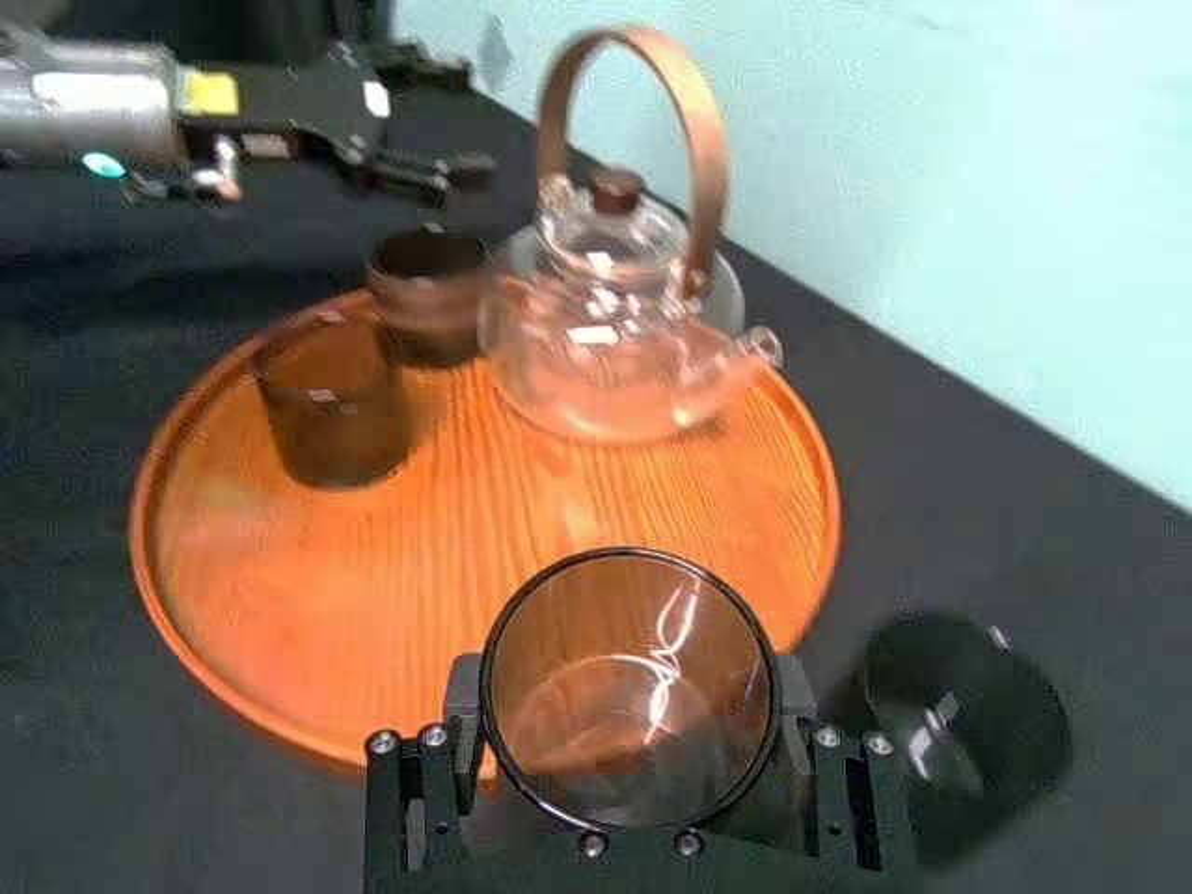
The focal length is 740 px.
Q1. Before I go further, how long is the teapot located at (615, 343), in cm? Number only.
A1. 19

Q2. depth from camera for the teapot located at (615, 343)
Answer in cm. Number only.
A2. 35

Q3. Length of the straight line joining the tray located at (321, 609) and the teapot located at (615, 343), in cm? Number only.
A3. 18

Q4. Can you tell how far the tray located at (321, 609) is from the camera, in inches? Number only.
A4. 12

